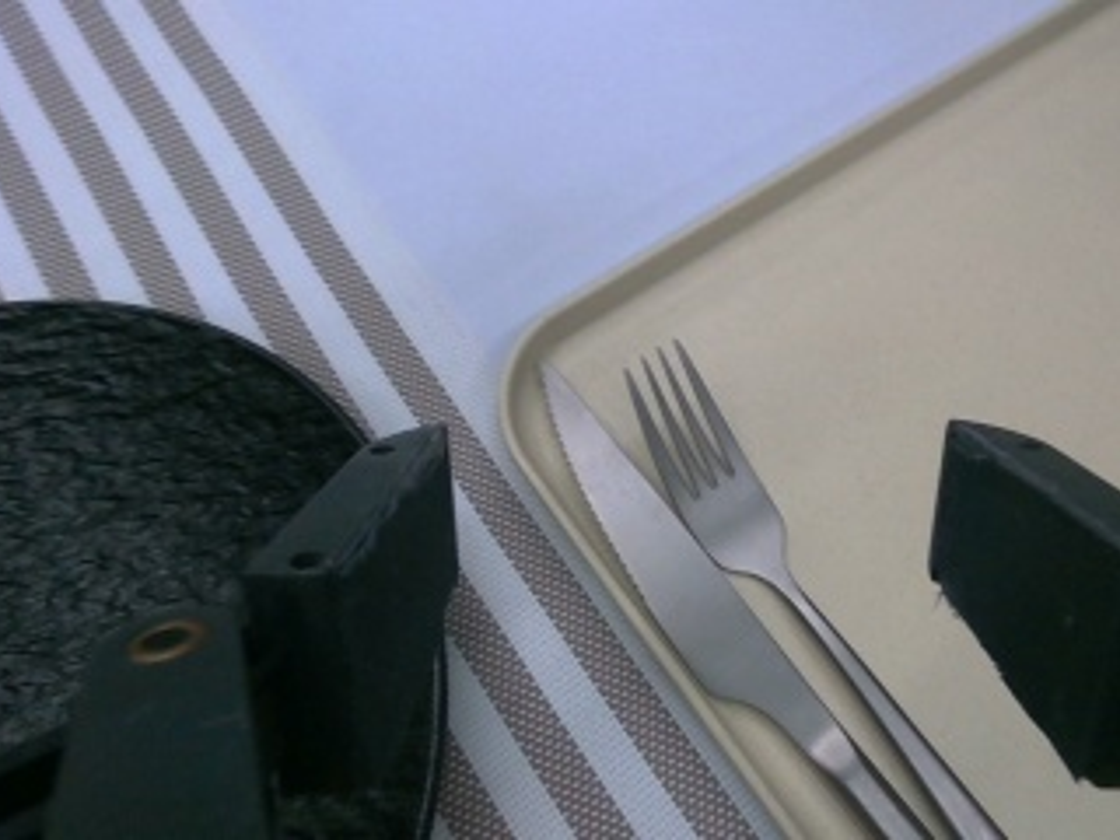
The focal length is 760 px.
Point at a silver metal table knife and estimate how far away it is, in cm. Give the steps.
Location: (722, 638)
Opposite edges: (677, 647), (740, 597)
Span in pixels = √((740 - 677)² + (647 - 597)²) = 80 px
Physical span ≈ 2.1 cm
Distance = focal length · physical span / span in pixels = 760 · 2.1 / 80 = 19.9 cm
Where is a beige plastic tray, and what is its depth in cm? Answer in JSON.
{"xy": [1065, 264], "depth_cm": 24.7}
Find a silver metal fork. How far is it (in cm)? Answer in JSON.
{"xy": [715, 491], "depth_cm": 20.8}
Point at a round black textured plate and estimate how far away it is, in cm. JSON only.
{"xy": [120, 446], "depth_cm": 19.4}
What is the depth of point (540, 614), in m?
0.20
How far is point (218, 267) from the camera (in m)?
0.23
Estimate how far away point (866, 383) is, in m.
0.22
